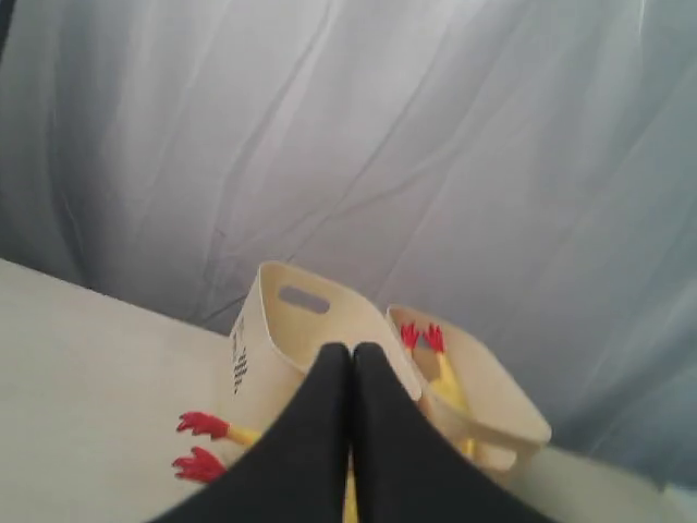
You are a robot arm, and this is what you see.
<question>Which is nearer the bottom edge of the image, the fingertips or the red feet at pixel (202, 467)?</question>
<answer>the red feet at pixel (202, 467)</answer>
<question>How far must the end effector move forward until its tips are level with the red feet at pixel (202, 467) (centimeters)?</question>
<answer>21.8 centimeters</answer>
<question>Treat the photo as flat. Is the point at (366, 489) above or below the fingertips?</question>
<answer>below</answer>
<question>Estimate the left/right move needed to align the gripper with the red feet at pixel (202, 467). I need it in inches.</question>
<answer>4.4 inches to the left</answer>
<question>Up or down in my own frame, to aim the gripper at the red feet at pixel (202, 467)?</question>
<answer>down</answer>
